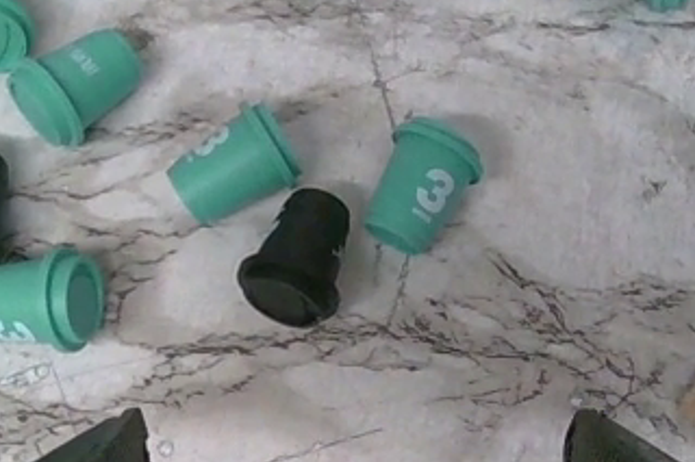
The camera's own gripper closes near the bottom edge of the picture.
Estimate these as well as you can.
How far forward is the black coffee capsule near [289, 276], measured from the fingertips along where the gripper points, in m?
about 0.115 m
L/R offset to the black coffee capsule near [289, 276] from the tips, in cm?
2.1 cm to the left
